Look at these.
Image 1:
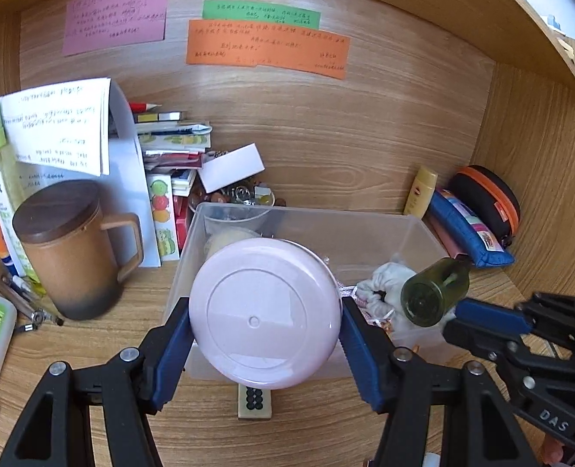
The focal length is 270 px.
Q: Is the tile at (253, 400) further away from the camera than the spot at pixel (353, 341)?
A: Yes
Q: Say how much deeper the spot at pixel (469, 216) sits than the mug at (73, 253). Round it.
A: 20 cm behind.
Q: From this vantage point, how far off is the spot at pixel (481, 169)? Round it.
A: Its depth is about 37 cm.
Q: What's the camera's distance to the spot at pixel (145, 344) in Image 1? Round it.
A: Somewhere near 8 cm.
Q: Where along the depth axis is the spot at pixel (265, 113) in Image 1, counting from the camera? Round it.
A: Maybe 32 cm.
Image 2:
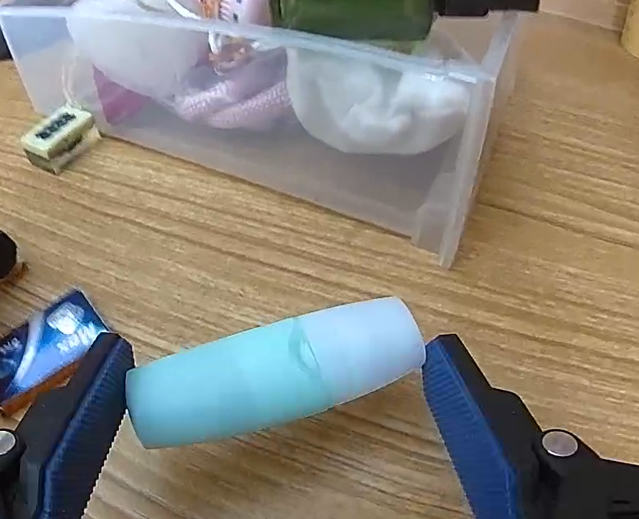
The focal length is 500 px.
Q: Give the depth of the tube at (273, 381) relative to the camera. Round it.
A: The tube at (273, 381) sits about 11 cm away.
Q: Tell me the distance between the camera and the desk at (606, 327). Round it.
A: 16 cm from the camera.
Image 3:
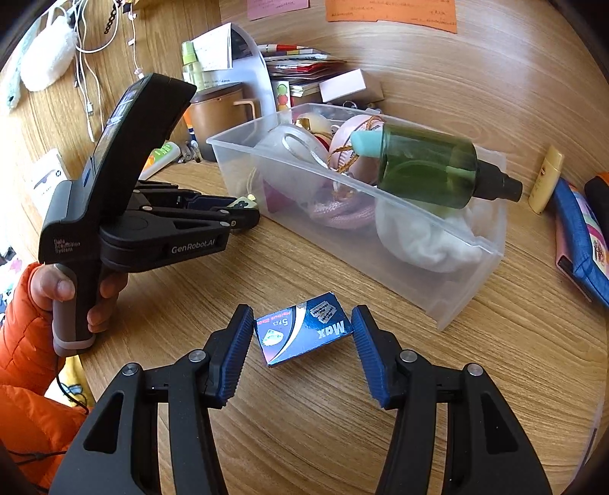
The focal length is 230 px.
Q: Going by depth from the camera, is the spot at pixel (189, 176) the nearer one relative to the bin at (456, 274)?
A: No
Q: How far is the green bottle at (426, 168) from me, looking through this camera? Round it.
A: Around 10 cm.
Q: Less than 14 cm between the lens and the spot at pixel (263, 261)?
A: No
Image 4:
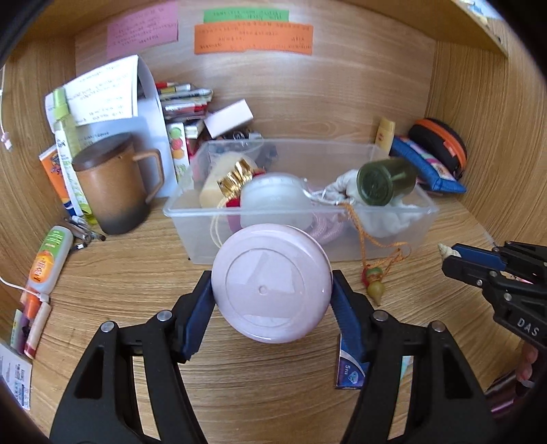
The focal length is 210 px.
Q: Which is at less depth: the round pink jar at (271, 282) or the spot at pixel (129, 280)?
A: Should be the round pink jar at (271, 282).
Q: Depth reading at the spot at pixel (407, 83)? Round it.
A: Estimated at 33 cm.
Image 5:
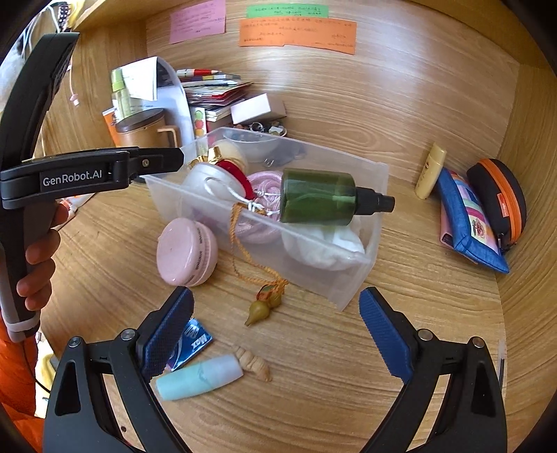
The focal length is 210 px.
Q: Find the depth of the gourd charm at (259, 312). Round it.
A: I'd estimate 17 cm.
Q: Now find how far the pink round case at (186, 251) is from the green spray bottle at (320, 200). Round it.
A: ~11 cm
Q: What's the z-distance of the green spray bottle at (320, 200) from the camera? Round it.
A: The camera is 14 cm from the green spray bottle at (320, 200).
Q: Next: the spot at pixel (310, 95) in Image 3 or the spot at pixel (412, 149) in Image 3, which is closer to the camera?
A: It's the spot at pixel (412, 149) in Image 3.
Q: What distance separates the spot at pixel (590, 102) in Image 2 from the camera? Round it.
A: 26 cm.
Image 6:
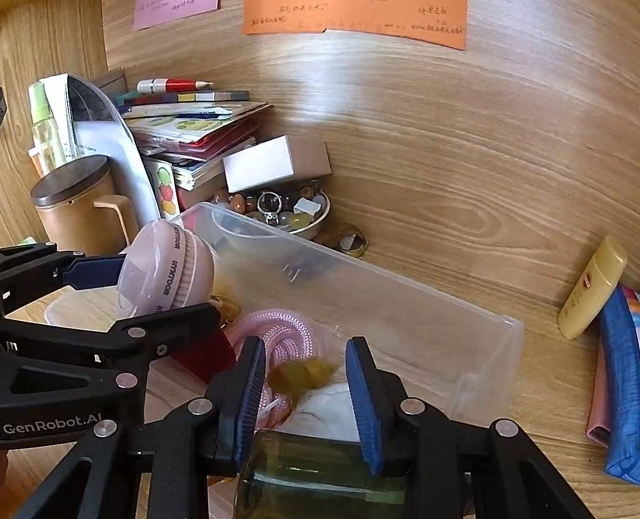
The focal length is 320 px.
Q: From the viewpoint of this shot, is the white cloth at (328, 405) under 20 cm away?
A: Yes
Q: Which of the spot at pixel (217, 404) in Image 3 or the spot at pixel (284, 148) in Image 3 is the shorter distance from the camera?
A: That would be the spot at pixel (217, 404) in Image 3.
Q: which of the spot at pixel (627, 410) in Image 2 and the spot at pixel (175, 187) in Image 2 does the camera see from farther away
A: The spot at pixel (175, 187) in Image 2.
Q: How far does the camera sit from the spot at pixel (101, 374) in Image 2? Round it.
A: The spot at pixel (101, 374) in Image 2 sits about 9 cm away.
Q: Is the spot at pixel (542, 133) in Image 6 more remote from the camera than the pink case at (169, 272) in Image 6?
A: Yes
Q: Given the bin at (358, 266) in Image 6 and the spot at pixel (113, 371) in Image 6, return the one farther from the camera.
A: The bin at (358, 266) in Image 6 is further.
